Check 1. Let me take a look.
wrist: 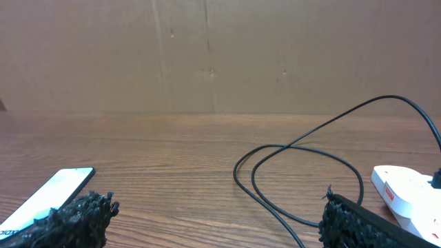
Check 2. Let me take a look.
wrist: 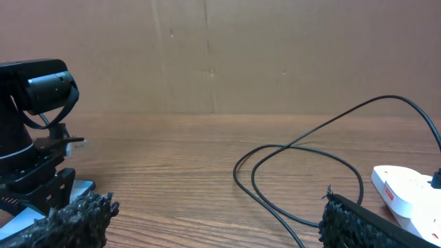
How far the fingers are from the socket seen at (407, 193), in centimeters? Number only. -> 28.6
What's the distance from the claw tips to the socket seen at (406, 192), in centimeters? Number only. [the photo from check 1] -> 28.6
